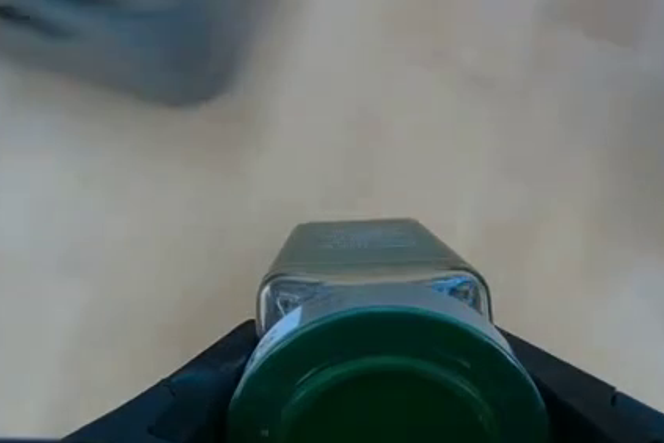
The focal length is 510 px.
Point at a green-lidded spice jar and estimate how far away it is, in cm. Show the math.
Pixel: (377, 396)
Edges: (242, 378), (529, 378)
Apparent span = 529 - 242 = 287 px
Actual span: about 3.9 cm
Depth = focal length * actual span / apparent span = 510 * 3.9 / 287 = 6.9 cm
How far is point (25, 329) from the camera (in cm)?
19.7
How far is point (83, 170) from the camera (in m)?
0.202
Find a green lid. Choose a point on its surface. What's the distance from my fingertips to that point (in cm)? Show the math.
Where the fingertips would meet: at (357, 349), depth: about 11.0 cm
Green lid: at (273, 428), depth: about 7.0 cm
Forward = object depth - fingertip depth = 7.0 - 11.0 = -4.0 cm
Right of the fingertips: about -1.5 cm
Down from the fingertips: about 0.4 cm
Distance = sqrt(forward^2 + right^2 + down^2) = sqrt((-4.0)^2 + (-1.5)^2 + 0.4^2) = 4.3 cm
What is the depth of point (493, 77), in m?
0.214
